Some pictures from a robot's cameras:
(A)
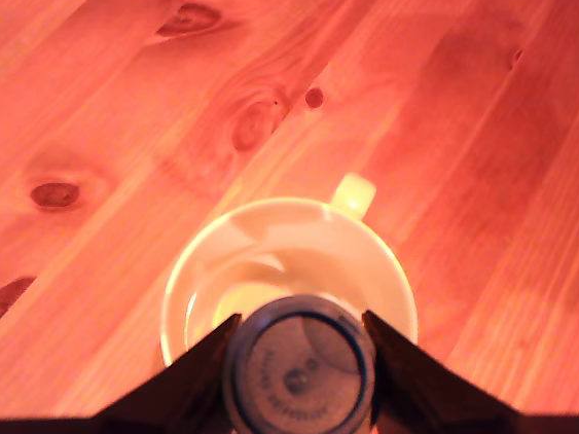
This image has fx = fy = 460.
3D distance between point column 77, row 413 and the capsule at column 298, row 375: 15.5cm.
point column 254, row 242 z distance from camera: 17.9cm.
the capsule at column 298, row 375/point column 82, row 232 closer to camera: The capsule at column 298, row 375.
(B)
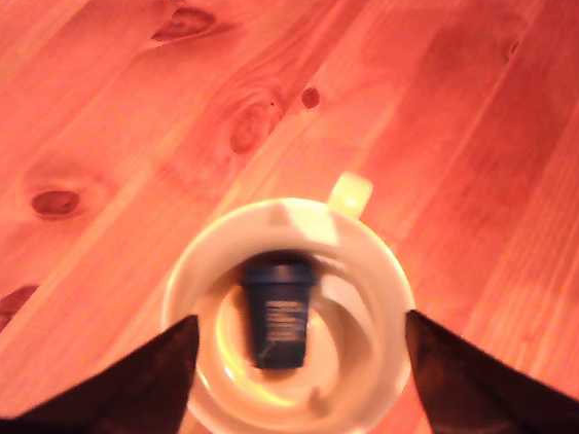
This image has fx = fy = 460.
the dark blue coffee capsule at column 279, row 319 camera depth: 19.4cm.
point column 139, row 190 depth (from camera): 24.5cm.
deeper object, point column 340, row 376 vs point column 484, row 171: Point column 484, row 171.
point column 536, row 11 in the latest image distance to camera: 30.4cm.
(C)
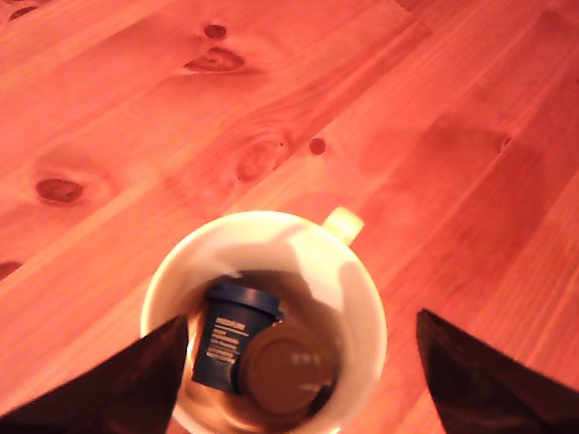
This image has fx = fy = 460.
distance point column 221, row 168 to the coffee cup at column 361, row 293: 13.5cm.
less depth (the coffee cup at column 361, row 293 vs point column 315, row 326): The coffee cup at column 361, row 293.
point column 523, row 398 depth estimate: 8.0cm.
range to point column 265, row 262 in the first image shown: 19.2cm.
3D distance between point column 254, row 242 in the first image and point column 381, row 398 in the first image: 8.9cm.
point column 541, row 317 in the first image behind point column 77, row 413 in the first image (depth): 3.4cm.
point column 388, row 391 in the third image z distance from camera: 23.2cm.
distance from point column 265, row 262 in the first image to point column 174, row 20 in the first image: 17.5cm.
